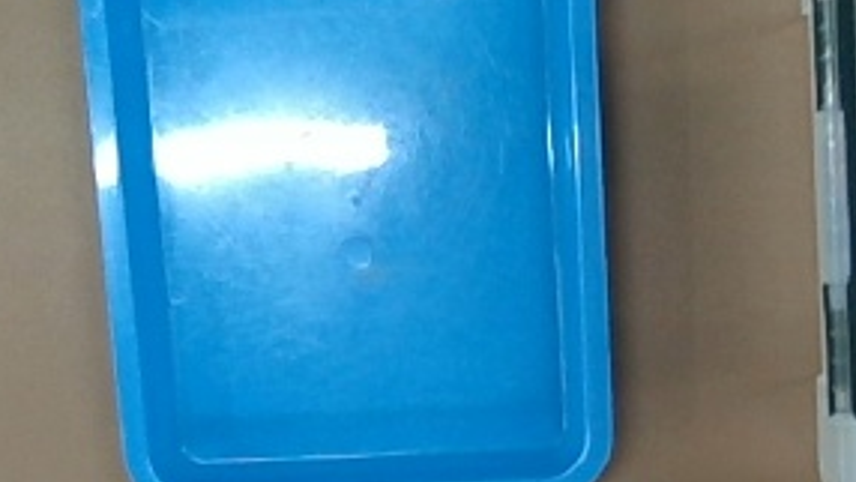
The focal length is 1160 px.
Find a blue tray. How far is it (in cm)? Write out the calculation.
Location: (339, 58)
Edge pixels: (99, 202), (601, 171)
Size in the image = √((601 − 99)² + (202 − 171)²) = 503 px
Real size ≈ 26.4 cm
Distance from the camera = focal length × real size / size in the image = 1160 × 26.4 / 503 = 60.9 cm
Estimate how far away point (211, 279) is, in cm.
64.0
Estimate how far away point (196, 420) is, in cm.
65.4
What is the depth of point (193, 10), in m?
0.618
